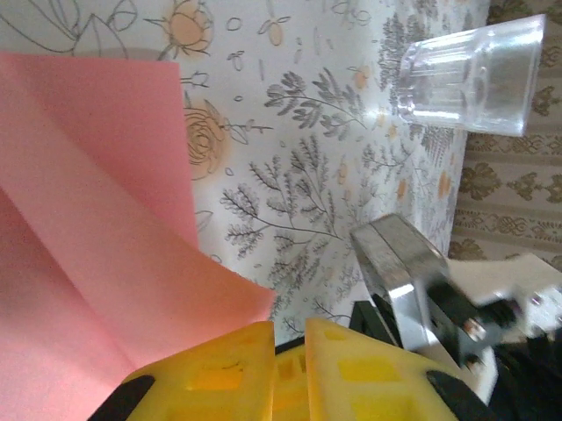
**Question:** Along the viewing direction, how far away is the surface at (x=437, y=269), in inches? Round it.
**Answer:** I'd say 4 in.

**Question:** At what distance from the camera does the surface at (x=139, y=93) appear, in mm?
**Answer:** It's about 105 mm away.

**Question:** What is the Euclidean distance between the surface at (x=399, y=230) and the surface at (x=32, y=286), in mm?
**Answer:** Roughly 121 mm.

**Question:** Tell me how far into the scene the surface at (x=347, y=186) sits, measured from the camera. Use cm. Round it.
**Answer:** Its depth is about 23 cm.

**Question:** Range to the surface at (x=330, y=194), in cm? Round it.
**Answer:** It's about 22 cm away.

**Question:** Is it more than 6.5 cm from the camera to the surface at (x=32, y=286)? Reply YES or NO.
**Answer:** YES

